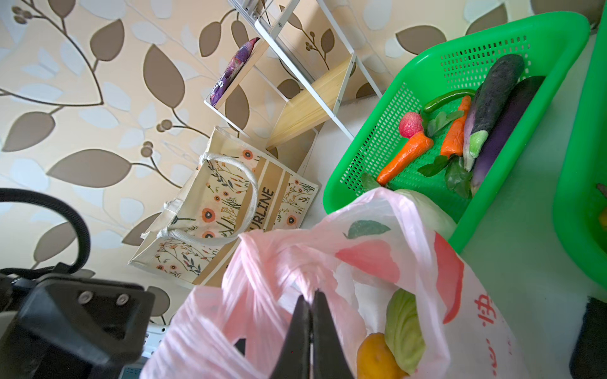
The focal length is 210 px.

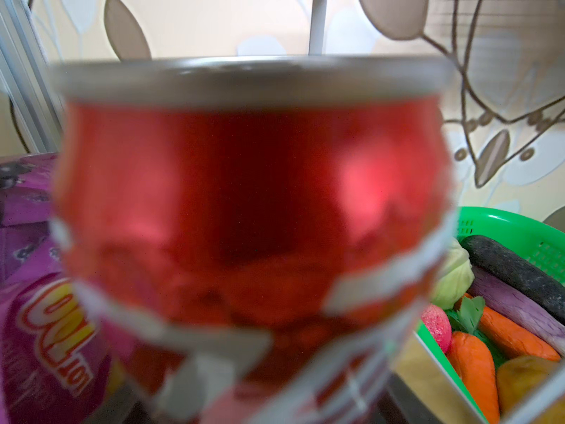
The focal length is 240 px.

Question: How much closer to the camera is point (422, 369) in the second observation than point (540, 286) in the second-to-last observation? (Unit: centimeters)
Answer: 11.6 cm

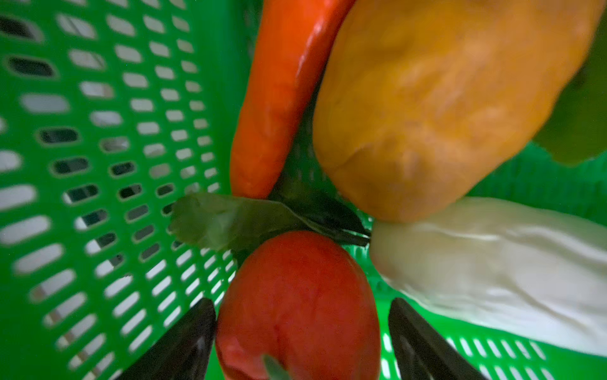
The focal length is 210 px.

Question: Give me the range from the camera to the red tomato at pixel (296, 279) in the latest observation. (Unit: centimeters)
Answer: 7.9 cm

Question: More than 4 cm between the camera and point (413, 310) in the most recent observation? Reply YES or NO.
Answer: YES

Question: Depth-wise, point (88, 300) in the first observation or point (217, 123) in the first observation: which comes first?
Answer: point (88, 300) in the first observation

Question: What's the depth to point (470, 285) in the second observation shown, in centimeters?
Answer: 32.7 cm

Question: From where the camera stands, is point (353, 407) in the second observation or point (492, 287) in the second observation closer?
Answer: point (353, 407) in the second observation

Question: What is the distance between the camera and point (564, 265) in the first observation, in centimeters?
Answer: 22.7 cm

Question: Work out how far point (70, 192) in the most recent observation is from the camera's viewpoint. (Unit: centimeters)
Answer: 6.2 cm

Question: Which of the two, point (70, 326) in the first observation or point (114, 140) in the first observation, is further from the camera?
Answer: point (114, 140) in the first observation

